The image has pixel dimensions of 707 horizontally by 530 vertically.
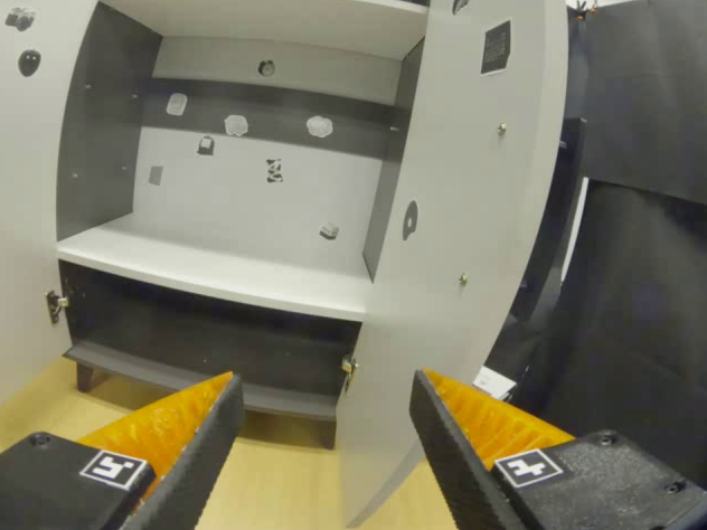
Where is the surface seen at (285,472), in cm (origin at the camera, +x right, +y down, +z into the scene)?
(-9.8, 38.3, 48.0)

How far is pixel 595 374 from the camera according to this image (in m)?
0.78

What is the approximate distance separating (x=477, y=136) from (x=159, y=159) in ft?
1.99

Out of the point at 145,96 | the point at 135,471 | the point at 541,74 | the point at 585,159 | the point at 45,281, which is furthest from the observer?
the point at 585,159

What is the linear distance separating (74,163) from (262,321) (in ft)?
1.54

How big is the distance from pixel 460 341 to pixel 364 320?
11.73 inches

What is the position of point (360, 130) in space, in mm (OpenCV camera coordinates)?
(17, -271, 598)

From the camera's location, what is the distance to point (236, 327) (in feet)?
2.22

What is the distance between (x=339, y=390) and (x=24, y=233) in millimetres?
579

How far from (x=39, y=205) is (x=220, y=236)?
0.36m

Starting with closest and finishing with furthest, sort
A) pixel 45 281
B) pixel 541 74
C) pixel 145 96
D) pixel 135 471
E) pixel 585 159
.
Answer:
pixel 135 471 → pixel 541 74 → pixel 45 281 → pixel 145 96 → pixel 585 159

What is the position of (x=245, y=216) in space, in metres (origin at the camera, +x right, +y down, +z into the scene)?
(-0.201, -0.102, 0.640)

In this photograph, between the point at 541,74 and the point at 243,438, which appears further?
the point at 243,438

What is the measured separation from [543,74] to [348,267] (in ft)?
1.77

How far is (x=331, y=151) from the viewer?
60.9 cm

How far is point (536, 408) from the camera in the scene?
3.131ft

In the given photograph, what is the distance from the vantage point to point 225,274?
19.50 inches

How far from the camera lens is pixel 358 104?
1.901ft

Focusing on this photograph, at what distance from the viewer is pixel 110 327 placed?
0.55 metres

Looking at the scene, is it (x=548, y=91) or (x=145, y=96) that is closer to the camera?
(x=548, y=91)

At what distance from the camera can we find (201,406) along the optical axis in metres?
0.12

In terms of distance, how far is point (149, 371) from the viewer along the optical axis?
0.49 m

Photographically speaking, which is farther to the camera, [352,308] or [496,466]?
[352,308]
